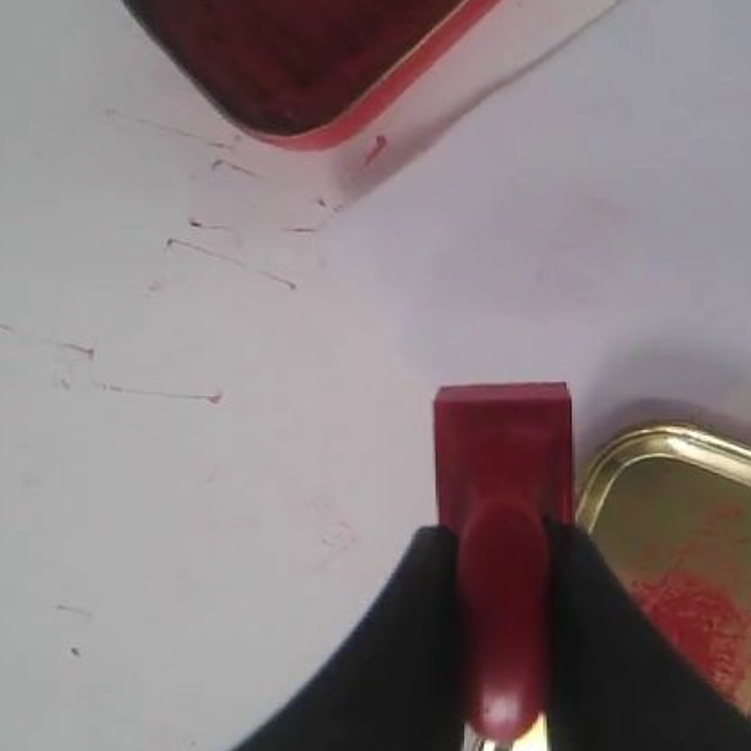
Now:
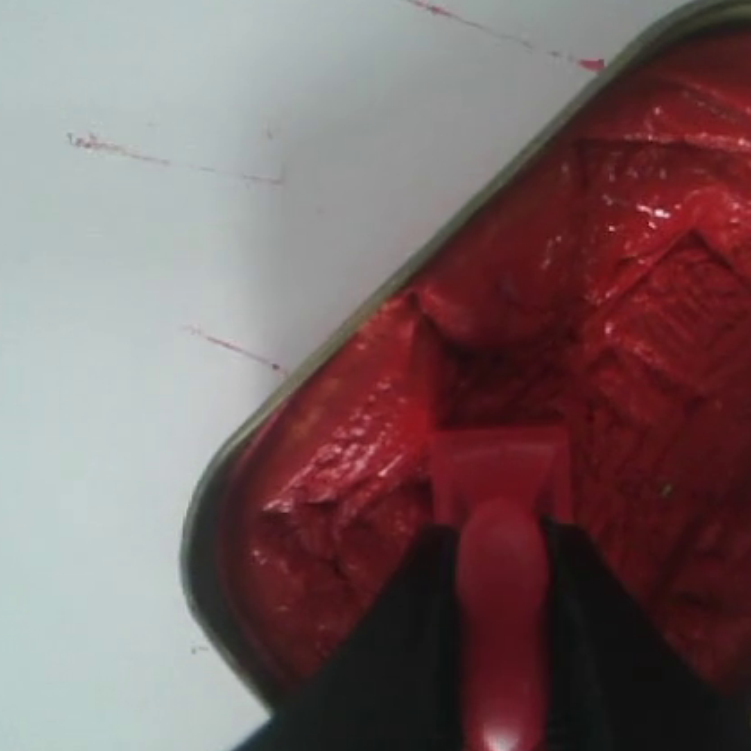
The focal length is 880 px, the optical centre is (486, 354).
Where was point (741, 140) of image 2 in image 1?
out of view
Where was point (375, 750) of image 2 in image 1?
on the gripper
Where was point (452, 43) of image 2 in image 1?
out of view
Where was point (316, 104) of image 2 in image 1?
out of view
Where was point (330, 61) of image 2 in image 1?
out of view
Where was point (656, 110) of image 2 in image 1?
out of view
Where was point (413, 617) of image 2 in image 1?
on the gripper
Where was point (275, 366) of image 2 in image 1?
out of view
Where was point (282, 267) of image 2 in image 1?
out of view
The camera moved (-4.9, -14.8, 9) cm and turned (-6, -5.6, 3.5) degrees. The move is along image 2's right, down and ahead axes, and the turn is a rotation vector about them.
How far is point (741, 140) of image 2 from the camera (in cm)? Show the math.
In image 1: out of view, so can't triangulate
Depth by eye ≈ 13.4 cm
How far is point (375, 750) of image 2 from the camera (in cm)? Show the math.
In image 1: it moves with the camera, so can't triangulate
Depth by eye ≈ 6.8 cm
